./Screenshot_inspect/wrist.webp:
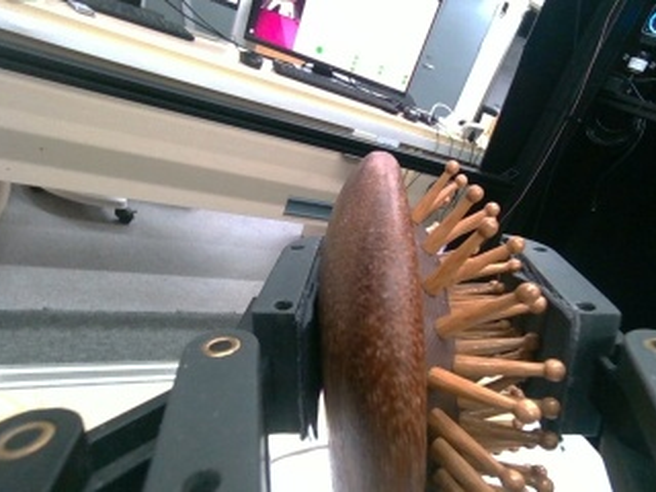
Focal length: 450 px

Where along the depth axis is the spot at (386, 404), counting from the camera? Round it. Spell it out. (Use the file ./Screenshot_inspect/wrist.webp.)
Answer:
Seven centimetres.
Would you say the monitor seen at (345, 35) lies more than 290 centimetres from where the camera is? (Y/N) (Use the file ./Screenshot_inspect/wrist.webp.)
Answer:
N.
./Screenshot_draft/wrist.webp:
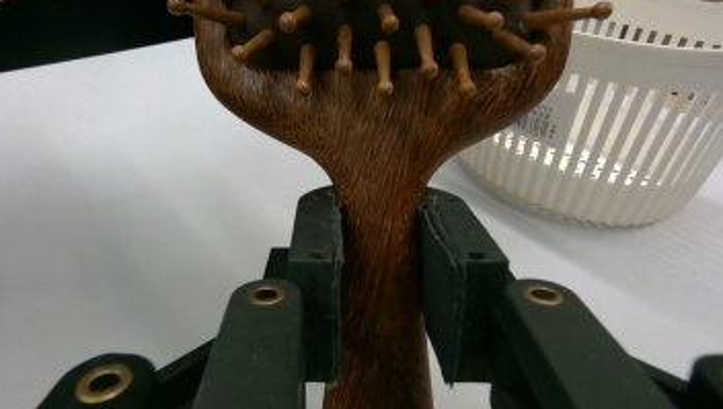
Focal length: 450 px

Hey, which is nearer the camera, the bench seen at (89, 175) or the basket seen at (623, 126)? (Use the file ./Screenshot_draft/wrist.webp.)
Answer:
The basket.
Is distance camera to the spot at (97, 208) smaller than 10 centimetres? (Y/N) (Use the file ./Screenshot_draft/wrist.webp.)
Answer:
N.
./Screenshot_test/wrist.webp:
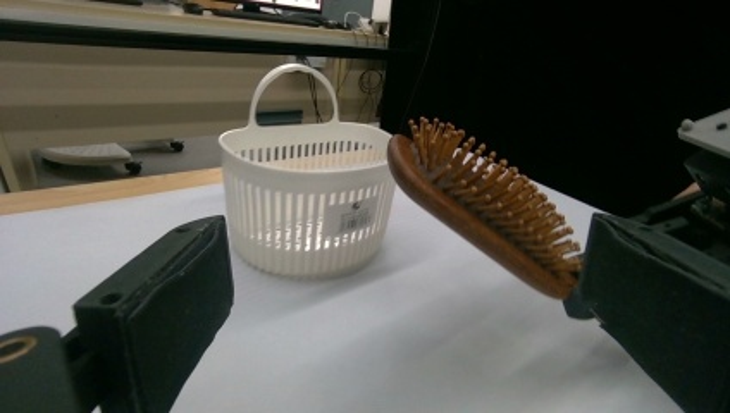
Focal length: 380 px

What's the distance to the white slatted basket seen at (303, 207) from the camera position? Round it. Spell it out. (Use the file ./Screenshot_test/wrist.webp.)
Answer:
Twenty-eight centimetres.
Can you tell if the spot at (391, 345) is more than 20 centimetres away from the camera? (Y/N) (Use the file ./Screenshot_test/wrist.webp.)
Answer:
Y.
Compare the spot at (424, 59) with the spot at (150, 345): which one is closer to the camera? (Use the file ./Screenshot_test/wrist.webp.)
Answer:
The spot at (150, 345).
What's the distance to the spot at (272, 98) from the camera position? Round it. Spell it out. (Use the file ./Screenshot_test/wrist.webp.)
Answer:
One hundred fifty-three centimetres.
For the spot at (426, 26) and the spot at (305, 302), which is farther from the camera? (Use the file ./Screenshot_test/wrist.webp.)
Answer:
The spot at (426, 26).
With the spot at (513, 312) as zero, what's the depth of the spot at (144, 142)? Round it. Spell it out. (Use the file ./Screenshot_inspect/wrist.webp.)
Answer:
One hundred eleven centimetres.
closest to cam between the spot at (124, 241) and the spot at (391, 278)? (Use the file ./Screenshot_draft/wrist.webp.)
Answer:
The spot at (391, 278).
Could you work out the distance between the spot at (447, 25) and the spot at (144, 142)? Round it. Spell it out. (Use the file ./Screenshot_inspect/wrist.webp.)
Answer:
Three hundred ninety-six centimetres.
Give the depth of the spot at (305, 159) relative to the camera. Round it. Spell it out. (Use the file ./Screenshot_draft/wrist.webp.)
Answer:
Thirty centimetres.
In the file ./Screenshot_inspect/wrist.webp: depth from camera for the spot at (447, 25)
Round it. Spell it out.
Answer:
Four hundred twenty-five centimetres.
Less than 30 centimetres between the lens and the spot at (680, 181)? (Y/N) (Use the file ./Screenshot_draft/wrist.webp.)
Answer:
Y.
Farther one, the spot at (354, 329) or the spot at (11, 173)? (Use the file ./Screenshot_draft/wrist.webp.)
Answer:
The spot at (11, 173).
